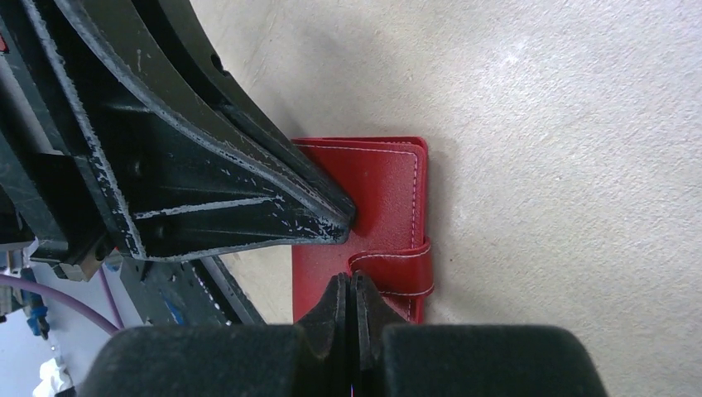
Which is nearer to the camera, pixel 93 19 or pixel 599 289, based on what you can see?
pixel 93 19

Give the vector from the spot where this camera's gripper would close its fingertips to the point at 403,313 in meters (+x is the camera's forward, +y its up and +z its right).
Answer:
(0.008, -0.022, 0.022)

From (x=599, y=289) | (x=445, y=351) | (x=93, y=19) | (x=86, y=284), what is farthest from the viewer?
(x=86, y=284)

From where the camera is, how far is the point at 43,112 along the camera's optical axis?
9.2 cm

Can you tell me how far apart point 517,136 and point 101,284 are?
48.1 cm

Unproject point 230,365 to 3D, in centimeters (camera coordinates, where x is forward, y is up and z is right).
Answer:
(3.1, -1.4, -1.1)

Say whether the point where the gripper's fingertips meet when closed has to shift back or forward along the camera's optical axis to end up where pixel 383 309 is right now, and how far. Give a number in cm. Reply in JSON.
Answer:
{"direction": "back", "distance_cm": 5.2}

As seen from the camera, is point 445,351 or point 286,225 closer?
point 445,351

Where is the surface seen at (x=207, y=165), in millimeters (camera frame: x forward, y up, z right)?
(125, 14, -53)

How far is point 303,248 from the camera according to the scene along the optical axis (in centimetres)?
18.4

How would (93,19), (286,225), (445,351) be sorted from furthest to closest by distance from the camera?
(286,225), (93,19), (445,351)

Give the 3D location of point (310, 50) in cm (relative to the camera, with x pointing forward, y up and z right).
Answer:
(18.3, 7.8, -2.4)

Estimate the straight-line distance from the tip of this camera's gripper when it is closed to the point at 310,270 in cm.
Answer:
4.4

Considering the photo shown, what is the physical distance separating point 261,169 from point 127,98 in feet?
0.143

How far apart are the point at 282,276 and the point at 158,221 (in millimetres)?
102

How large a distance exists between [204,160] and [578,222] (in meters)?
0.129

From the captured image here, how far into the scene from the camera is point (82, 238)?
121 millimetres

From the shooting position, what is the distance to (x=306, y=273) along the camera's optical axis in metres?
0.187

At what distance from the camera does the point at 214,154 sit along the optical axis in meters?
0.122

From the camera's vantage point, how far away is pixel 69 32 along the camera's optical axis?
0.089 m

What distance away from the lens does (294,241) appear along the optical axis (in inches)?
5.86

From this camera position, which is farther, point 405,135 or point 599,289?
point 405,135

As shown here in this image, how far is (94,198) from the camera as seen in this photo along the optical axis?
0.117 meters

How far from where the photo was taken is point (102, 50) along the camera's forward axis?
0.087 metres

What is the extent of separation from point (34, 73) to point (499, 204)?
0.145m

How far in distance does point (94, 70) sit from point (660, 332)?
18.4 cm

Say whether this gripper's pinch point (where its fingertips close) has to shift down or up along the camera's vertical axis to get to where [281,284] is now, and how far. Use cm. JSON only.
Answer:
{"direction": "down", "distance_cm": 2.5}
